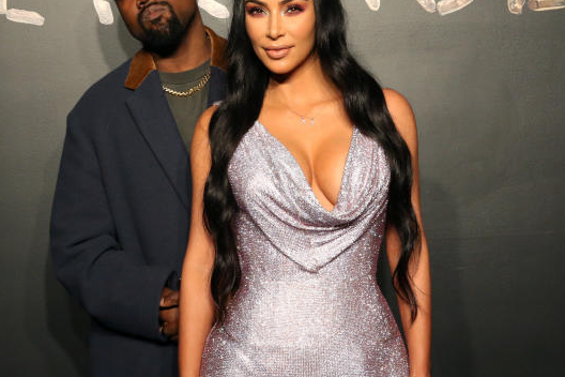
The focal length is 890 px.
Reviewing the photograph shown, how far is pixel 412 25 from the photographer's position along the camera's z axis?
2913 millimetres

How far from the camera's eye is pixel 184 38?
242 centimetres

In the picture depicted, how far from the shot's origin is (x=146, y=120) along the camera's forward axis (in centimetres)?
237

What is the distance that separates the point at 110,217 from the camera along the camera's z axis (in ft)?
7.92

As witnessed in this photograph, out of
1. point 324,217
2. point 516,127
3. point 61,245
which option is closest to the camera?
point 324,217

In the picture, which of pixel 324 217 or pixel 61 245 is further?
pixel 61 245

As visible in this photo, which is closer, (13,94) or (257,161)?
(257,161)

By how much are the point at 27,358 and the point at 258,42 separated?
162 centimetres

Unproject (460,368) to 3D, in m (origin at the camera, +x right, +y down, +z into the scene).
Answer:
(0.59, 0.60, 2.97)

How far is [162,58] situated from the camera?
2.45 m

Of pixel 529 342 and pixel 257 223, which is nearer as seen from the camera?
pixel 257 223

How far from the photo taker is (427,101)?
2926 millimetres

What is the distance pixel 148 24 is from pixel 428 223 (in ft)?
3.87

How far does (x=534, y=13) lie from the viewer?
292 cm

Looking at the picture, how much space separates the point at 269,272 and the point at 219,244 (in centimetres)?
14

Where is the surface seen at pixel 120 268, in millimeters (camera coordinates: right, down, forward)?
(-419, 206, 2282)

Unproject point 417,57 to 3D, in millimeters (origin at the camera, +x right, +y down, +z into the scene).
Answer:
(440, -427, 2918)

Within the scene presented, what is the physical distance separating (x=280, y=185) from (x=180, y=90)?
2.09ft

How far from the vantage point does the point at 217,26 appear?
2873 millimetres

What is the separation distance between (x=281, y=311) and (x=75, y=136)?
0.89 m

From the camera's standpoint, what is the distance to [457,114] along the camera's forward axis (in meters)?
2.93

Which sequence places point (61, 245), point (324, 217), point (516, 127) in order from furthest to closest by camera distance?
point (516, 127) > point (61, 245) > point (324, 217)

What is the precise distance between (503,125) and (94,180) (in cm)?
135
